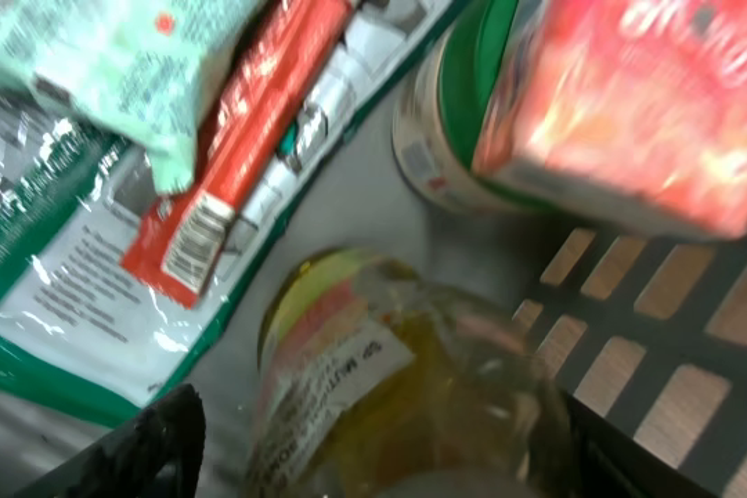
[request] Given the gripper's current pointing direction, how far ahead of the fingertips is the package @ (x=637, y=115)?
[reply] 1.4 cm
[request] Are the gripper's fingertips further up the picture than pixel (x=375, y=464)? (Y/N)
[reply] Y
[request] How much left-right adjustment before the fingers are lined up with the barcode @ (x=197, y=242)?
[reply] left by 5.9 cm
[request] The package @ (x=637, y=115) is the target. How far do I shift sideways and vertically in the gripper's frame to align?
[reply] right by 5.0 cm, then up by 5.8 cm
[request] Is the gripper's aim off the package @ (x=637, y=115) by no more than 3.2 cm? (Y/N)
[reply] N
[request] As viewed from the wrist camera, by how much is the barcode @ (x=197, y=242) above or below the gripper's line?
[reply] up by 0.6 cm
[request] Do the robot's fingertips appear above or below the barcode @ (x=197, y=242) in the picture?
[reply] below
